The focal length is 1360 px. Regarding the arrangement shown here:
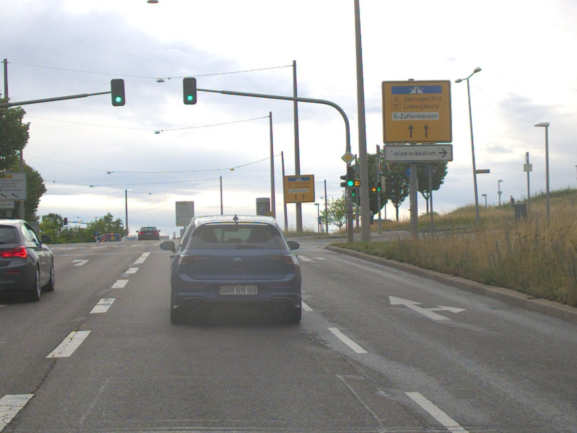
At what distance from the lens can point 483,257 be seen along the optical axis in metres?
27.2

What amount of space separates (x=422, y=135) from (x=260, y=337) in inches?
926

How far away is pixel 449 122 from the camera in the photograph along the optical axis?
39184mm

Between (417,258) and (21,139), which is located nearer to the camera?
(417,258)

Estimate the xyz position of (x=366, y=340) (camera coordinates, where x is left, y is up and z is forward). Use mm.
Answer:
(-930, -1461, 16098)

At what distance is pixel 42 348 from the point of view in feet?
50.2

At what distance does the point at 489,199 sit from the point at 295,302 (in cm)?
5755

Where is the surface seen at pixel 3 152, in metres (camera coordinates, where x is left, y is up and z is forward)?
(12.53, 2.81, 59.52)

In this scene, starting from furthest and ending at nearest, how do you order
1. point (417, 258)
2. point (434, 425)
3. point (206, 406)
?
1. point (417, 258)
2. point (206, 406)
3. point (434, 425)

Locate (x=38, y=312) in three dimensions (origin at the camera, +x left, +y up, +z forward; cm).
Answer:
(379, -144, 2054)

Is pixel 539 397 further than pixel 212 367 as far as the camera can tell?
No

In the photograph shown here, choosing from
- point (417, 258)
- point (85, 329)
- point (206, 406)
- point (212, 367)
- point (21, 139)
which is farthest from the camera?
point (21, 139)

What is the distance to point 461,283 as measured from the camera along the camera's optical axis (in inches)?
1038

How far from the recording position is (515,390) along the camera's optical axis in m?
11.6

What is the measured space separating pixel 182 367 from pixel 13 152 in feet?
160

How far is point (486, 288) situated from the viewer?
24.2 metres

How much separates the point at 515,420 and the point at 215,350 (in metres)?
5.29

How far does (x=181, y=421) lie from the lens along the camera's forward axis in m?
9.85

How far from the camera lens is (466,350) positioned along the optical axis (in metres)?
14.5

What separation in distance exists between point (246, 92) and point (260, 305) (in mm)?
37616

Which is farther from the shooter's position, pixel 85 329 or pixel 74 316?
pixel 74 316

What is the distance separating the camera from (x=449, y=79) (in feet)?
129

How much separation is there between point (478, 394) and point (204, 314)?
6233 millimetres
